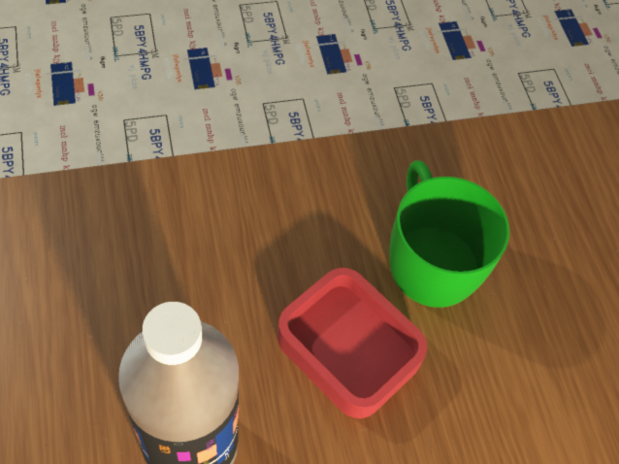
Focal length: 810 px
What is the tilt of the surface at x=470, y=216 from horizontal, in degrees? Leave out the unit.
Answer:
85
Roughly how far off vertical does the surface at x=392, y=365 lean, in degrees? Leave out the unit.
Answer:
90
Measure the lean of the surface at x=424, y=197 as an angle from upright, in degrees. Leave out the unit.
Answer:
2
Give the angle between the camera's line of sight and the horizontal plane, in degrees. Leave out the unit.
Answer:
59
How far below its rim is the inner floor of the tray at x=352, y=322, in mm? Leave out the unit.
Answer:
20
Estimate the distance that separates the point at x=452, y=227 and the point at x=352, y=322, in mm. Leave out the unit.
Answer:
128
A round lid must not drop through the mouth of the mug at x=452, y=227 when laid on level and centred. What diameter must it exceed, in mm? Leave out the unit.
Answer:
85
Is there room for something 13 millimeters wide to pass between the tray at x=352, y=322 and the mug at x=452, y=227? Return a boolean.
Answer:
true
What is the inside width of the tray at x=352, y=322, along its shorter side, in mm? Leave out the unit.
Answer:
70
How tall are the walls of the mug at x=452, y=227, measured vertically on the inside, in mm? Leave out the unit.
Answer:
69
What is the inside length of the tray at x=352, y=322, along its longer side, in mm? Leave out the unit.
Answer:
89
